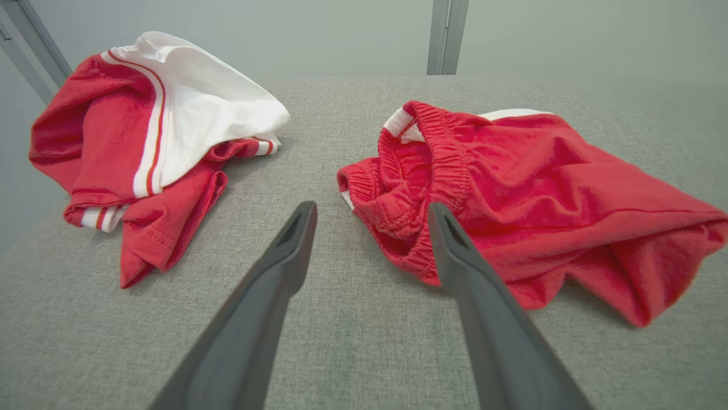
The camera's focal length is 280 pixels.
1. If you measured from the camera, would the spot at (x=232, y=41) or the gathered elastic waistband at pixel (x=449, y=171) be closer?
Going with the gathered elastic waistband at pixel (x=449, y=171).
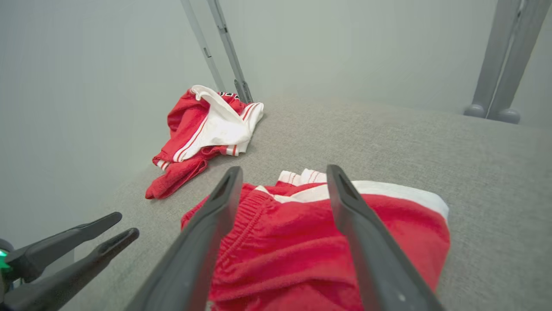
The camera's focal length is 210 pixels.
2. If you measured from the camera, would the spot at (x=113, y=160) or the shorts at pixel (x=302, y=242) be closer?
Going with the shorts at pixel (x=302, y=242).
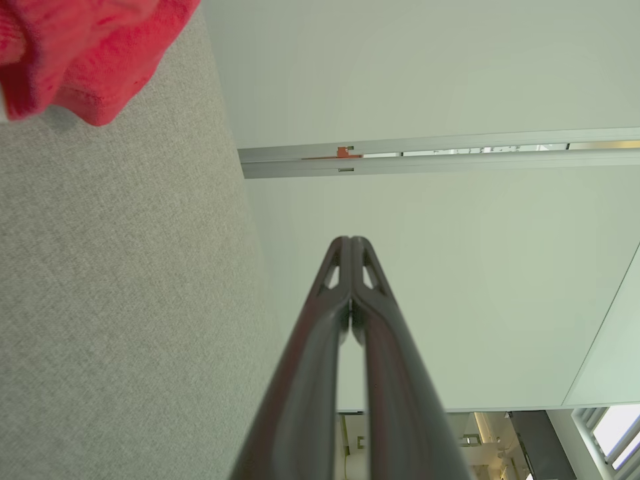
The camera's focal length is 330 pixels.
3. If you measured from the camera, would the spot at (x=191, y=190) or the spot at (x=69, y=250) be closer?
Going with the spot at (x=69, y=250).
